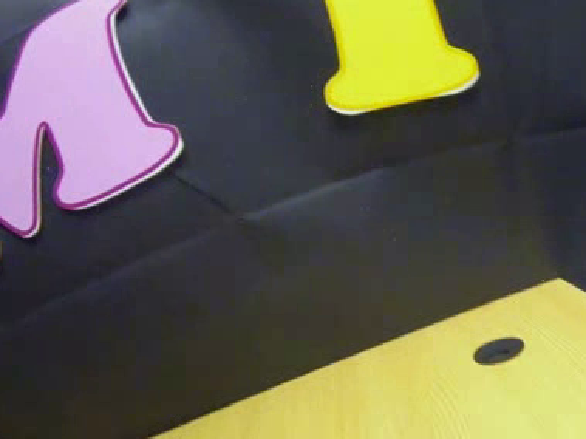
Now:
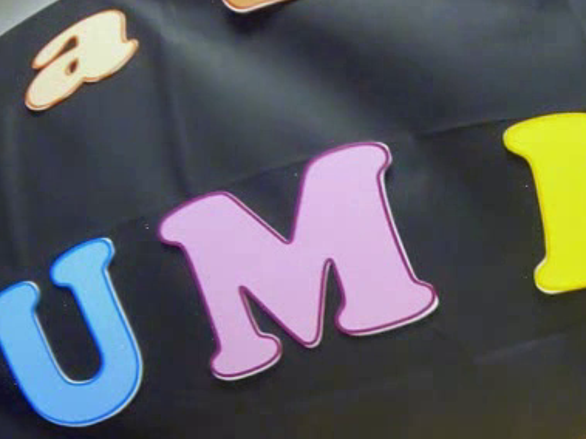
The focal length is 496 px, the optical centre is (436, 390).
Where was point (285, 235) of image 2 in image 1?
out of view
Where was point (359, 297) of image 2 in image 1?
[79, 160]
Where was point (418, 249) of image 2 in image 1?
[154, 87]
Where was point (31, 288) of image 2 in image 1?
out of view
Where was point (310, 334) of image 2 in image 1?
[27, 221]
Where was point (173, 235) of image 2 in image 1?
out of view
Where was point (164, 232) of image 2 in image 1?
out of view
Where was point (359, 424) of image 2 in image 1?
[115, 335]
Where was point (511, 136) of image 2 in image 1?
out of view
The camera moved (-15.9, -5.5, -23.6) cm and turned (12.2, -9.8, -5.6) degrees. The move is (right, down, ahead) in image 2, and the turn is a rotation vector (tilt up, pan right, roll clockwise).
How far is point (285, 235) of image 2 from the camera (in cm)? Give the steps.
Same point in image 1: out of view, so can't triangulate
Depth by eye ≈ 67.2 cm
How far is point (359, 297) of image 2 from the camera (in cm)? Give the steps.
Same point in image 1: (79, 160)
Lens distortion: too large to triangulate
Depth by eye ≈ 71.7 cm
